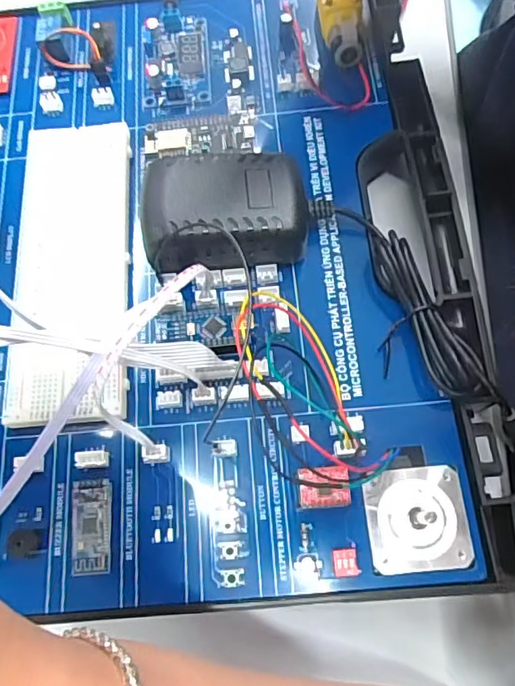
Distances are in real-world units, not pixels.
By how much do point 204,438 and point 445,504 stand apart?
0.108 metres

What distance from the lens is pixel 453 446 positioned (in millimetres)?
236

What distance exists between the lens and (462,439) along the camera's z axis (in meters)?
0.237

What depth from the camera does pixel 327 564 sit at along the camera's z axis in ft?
0.725

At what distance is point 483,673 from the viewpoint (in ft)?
0.782

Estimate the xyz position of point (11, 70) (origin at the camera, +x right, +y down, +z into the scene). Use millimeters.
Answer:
(-146, -162, 315)

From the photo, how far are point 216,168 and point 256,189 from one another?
2.2 cm

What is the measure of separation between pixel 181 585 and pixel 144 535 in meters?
0.026

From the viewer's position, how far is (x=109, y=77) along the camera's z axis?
0.316 metres

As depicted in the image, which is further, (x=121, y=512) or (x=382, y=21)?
(x=382, y=21)

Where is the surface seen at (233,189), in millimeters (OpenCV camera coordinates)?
(-11, -71, 246)

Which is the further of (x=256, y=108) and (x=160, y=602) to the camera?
(x=256, y=108)

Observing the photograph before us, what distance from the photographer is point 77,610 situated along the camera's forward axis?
0.721 ft

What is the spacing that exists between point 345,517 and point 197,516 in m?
0.064

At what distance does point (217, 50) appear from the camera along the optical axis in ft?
1.051

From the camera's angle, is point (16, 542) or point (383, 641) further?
point (383, 641)

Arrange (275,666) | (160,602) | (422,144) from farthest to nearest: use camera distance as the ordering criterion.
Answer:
1. (422,144)
2. (275,666)
3. (160,602)

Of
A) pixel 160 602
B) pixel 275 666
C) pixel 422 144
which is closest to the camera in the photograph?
pixel 160 602

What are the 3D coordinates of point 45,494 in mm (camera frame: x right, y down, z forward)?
(-94, 67, 237)

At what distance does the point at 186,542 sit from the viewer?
8.96 inches

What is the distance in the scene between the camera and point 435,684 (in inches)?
9.37

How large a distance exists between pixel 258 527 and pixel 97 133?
0.224 metres
